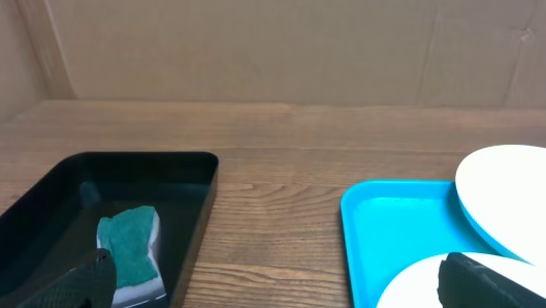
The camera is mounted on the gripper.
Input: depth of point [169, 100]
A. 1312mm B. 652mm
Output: B
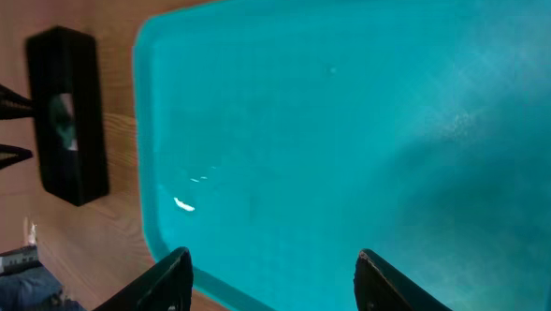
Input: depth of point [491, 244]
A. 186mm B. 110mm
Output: A
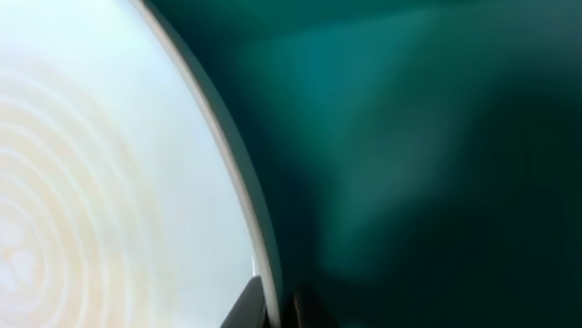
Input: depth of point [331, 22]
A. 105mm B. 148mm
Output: A
